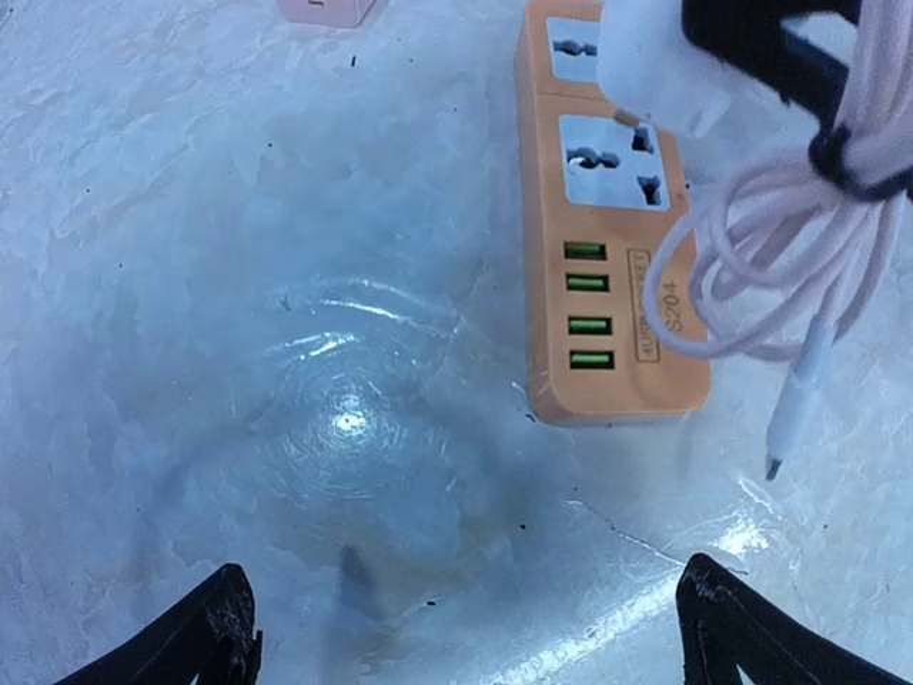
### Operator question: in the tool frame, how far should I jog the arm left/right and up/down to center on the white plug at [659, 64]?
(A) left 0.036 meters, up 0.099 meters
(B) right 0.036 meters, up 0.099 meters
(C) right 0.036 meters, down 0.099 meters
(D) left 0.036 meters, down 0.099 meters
(B)

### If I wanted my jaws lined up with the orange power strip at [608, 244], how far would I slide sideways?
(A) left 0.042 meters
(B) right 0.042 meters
(B)

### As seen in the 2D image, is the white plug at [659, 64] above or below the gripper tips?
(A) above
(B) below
(A)

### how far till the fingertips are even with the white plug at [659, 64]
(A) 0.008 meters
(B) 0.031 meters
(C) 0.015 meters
(B)

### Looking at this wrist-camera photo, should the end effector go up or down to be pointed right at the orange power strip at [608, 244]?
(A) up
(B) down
(A)

